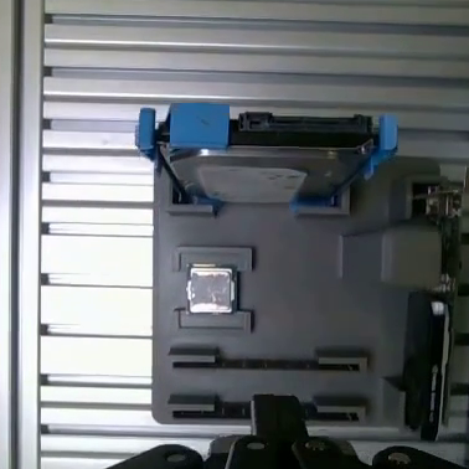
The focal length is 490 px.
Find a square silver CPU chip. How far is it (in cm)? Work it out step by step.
Pixel: (210, 284)
Edges: (186, 289), (235, 289)
Size in the image = 235 - 186 = 49 px
Real size ~ 3.5 cm
Depth = focal length * real size / size in the image = 490 * 3.5 / 49 = 35.0 cm
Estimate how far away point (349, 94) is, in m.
0.37
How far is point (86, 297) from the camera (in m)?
0.38
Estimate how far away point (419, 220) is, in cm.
34.7
